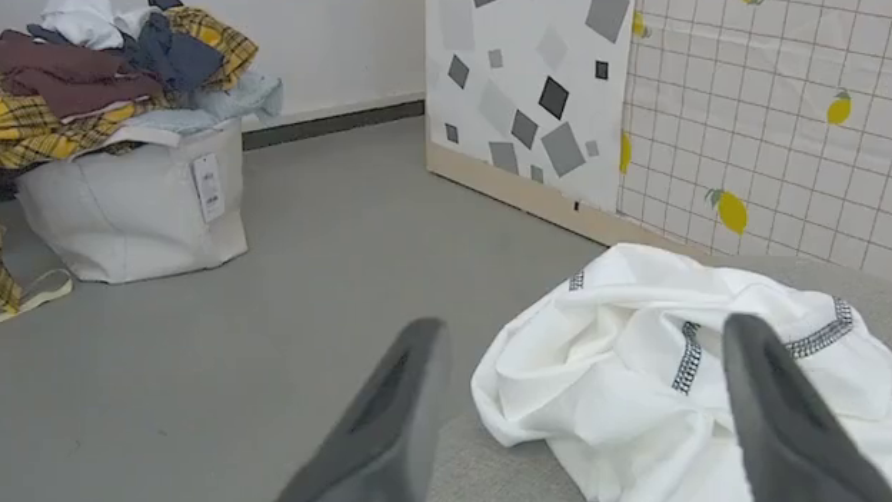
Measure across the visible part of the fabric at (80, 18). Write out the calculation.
True span ≈ 10.6 cm
Edges: (40, 18), (115, 18)
Apparent span = 115 − 40 = 75 px
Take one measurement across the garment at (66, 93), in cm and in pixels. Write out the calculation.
True span ≈ 10.4 cm
Edges: (62, 118), (76, 48)
Apparent span = √((76 − 62)² + (118 − 48)²) = 71 px
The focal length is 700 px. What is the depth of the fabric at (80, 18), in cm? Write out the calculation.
Depth = focal length × true span ÷ apparent span = 700 × 10.6 ÷ 75 = 98.9 cm
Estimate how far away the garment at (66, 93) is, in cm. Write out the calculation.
Depth = focal length × true span ÷ apparent span = 700 × 10.4 ÷ 71 = 102.5 cm
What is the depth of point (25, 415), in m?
0.934
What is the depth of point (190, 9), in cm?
115.1
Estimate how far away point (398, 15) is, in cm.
193.0
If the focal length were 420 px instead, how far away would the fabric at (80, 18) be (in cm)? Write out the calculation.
Depth = focal length × true span ÷ apparent span = 420 × 10.6 ÷ 75 = 59.4 cm
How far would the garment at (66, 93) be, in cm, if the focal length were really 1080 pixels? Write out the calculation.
Depth = focal length × true span ÷ apparent span = 1080 × 10.4 ÷ 71 = 158.2 cm
